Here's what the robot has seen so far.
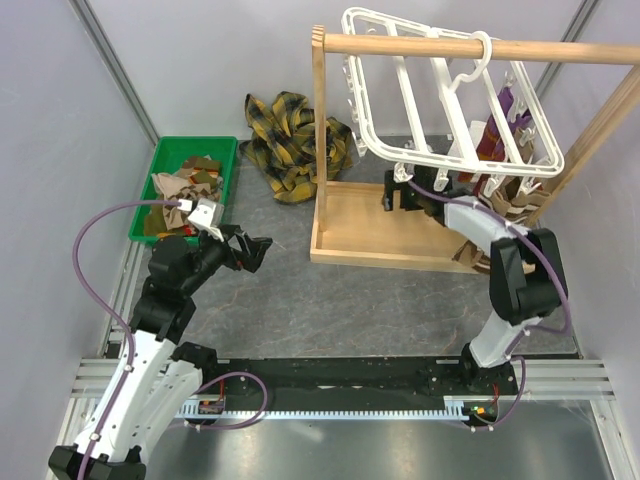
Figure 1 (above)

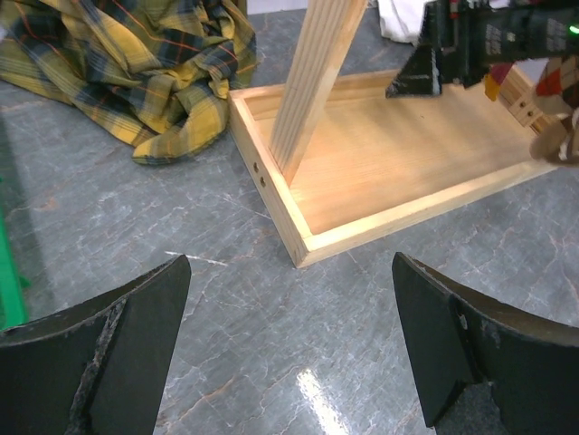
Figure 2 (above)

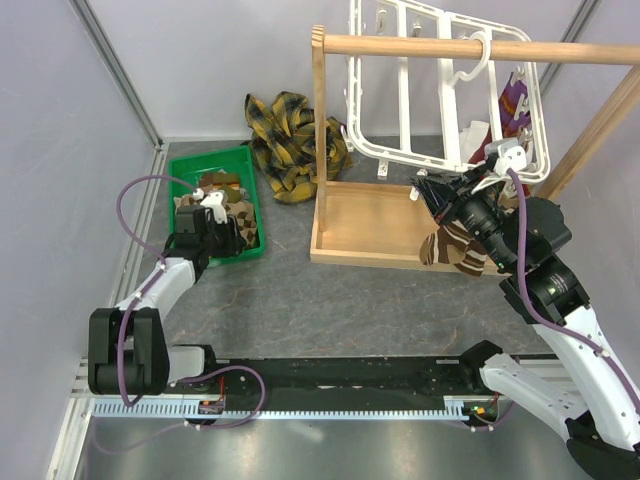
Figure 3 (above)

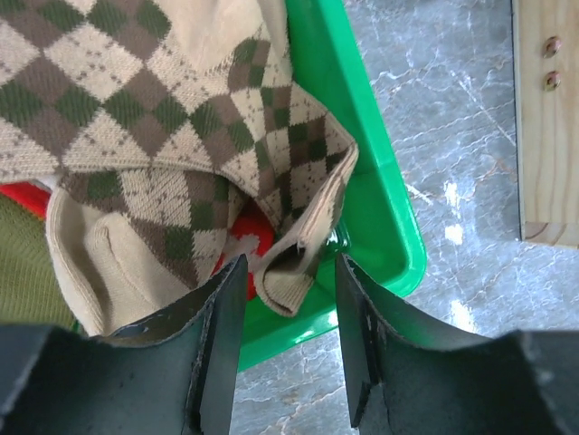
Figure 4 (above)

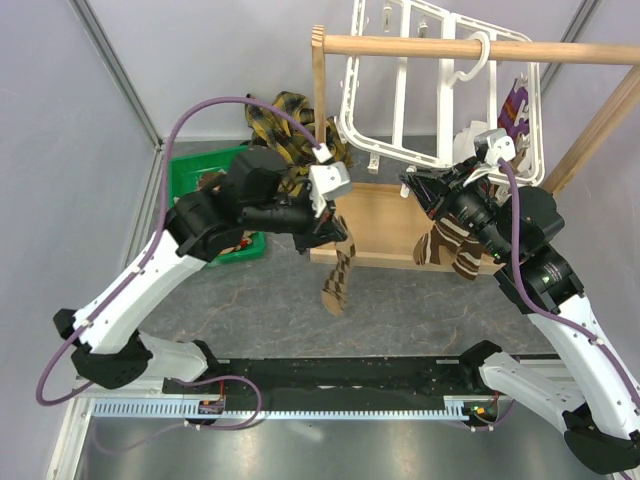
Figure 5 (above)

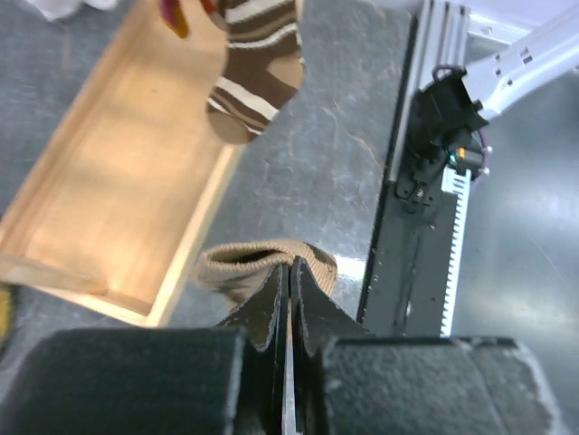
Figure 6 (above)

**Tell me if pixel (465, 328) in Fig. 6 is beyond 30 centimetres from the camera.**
Yes.

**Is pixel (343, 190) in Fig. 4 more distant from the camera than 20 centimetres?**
No.

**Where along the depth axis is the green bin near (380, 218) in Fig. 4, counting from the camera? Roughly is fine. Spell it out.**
Eighteen centimetres.

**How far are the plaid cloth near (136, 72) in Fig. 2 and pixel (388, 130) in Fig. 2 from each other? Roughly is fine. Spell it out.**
Thirty-seven centimetres.

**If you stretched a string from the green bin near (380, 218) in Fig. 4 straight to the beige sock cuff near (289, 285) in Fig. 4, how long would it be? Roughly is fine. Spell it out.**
Six centimetres.

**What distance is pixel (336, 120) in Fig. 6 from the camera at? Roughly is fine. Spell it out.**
Fifty-eight centimetres.

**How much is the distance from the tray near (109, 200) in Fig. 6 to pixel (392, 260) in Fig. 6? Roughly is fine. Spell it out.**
Forty-two centimetres.

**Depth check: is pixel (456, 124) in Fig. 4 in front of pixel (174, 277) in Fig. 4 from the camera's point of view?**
No.

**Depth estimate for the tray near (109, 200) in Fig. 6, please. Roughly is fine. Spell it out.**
Fifty centimetres.

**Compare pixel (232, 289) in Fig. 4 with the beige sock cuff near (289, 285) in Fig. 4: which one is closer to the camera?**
Pixel (232, 289) in Fig. 4.

